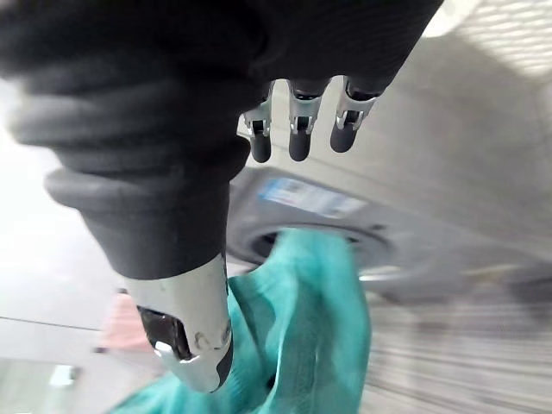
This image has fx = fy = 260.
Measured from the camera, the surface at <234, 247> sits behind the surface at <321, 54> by 41.0cm.
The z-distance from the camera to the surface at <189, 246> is 6.4cm.
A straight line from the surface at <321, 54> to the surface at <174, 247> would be 5.9cm long.
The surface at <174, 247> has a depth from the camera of 6.2cm.
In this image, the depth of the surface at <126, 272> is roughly 6.3cm.
